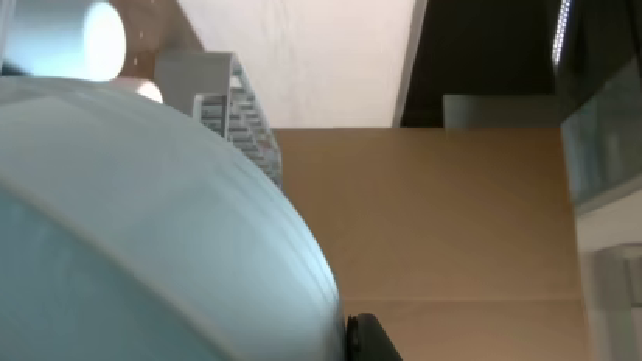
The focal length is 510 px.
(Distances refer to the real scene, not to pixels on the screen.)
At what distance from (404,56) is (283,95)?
275 millimetres

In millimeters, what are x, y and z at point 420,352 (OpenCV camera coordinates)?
(215, 369, 1095)

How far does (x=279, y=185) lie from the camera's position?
3.835 feet

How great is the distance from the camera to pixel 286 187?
1.23 metres

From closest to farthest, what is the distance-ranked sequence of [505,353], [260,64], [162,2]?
[162,2]
[260,64]
[505,353]

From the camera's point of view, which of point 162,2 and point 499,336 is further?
point 499,336

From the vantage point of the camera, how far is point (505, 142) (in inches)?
46.92

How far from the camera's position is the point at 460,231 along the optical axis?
115.3 centimetres

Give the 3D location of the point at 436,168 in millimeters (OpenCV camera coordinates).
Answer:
(275, -29, 1198)

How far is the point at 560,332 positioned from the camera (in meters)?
1.07

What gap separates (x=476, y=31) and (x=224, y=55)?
0.62m

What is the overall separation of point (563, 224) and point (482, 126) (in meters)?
0.29

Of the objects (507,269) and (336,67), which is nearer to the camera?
(336,67)

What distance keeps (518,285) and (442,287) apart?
0.17 meters

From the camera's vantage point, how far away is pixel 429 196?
1.18 metres

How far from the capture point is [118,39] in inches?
14.58

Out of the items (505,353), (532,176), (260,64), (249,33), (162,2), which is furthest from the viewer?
(532,176)

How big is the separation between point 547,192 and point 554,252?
139mm

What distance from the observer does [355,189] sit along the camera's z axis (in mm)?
1208

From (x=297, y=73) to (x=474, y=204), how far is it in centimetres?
51.8

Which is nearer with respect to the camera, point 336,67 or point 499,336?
point 336,67

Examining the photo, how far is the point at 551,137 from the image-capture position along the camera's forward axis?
117.9 cm

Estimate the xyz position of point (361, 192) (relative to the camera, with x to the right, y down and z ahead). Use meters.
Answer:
(0.097, 0.027, 1.204)
